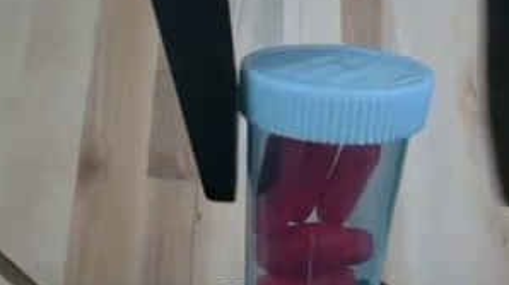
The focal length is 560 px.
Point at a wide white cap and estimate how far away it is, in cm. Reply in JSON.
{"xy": [342, 94], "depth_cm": 6.9}
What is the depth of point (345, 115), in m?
0.070
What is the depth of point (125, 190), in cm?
35.5
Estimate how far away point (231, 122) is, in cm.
7.8
